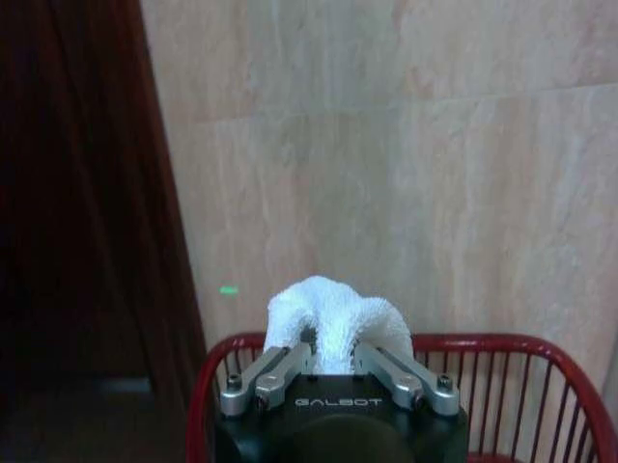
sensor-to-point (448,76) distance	30.1 cm
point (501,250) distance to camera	34.4 cm
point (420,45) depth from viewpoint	29.7 cm
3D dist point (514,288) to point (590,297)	7.9 cm
